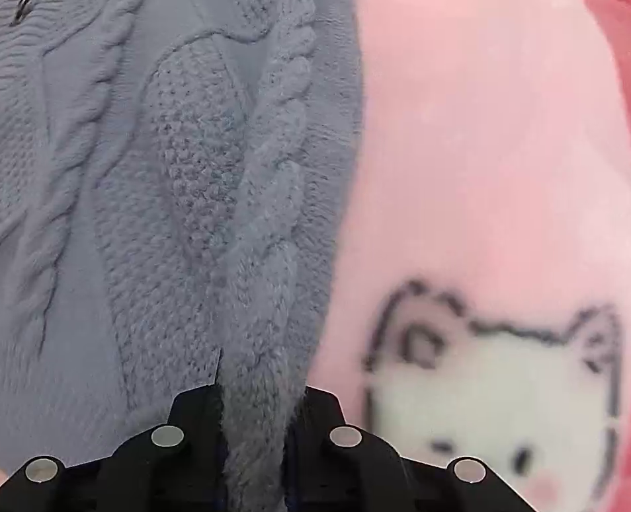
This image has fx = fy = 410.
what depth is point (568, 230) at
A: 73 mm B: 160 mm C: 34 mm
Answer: B: 160 mm
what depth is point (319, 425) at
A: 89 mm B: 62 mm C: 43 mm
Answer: A: 89 mm
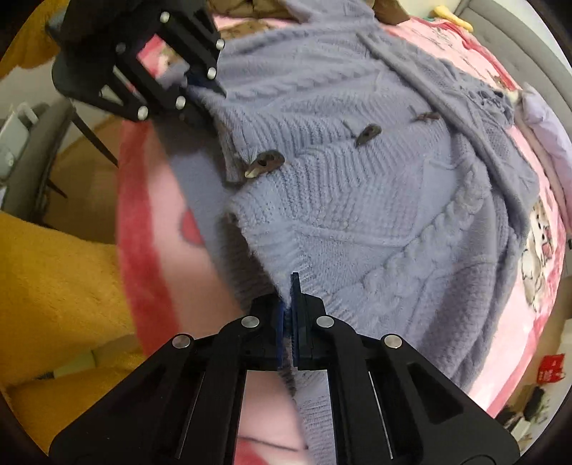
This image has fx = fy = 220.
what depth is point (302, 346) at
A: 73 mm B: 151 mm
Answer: A: 73 mm
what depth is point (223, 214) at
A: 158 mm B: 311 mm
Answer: A: 158 mm
